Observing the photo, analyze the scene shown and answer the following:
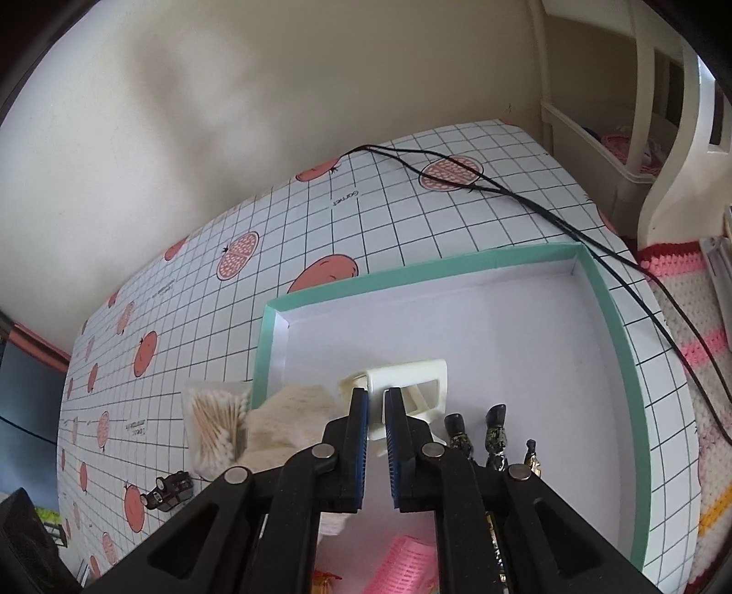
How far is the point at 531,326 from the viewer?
6.25 inches

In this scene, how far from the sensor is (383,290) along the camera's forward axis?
0.633 feet

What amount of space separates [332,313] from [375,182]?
16.6cm

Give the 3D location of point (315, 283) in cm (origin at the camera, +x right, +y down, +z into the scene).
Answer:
(-4.8, -3.4, 24.0)

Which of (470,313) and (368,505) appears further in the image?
(470,313)

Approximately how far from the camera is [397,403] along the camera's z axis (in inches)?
4.17

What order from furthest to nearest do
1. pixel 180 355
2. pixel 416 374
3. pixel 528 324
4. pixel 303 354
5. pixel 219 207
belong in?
pixel 219 207 > pixel 180 355 > pixel 303 354 > pixel 528 324 > pixel 416 374

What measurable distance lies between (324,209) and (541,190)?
226mm

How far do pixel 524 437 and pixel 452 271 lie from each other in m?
0.113

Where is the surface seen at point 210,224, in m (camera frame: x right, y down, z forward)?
(-0.260, -0.159, 0.383)

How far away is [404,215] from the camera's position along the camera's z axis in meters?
0.243

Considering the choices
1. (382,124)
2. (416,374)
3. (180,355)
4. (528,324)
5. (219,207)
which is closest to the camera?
(416,374)

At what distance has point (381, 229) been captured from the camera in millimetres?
244

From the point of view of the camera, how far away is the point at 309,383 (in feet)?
0.634

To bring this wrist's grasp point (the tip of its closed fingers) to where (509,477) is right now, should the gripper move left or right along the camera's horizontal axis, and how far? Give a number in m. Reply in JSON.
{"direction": "right", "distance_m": 0.038}

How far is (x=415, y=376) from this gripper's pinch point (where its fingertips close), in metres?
0.023

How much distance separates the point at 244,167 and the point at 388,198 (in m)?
0.283

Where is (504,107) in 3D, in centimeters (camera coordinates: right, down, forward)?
(20.4, -32.9, 29.9)

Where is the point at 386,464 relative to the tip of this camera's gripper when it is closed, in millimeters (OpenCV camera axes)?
(8, 48, 23)

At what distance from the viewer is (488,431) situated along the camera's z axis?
0.132m

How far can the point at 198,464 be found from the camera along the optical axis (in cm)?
16.5

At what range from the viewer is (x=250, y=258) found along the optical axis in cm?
29.4

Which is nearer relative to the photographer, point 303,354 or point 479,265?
point 479,265

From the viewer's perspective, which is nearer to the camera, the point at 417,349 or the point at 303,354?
the point at 417,349

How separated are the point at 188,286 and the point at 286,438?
0.299 m

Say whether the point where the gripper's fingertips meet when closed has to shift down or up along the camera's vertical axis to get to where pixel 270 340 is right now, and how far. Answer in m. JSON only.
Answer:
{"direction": "up", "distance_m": 0.023}

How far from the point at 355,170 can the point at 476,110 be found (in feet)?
0.726
